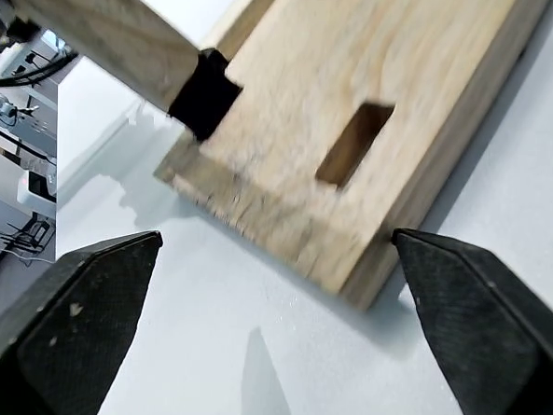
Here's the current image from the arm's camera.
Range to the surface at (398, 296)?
96 millimetres.
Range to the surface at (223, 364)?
123 millimetres.
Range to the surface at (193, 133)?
177 millimetres.
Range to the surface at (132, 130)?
295 millimetres.
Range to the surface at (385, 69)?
119 millimetres.
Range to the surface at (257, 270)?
132 millimetres.
